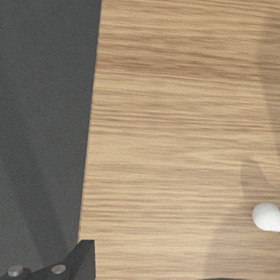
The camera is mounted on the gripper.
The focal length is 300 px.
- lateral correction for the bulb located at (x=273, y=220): right
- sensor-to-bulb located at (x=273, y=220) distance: 26.4 cm
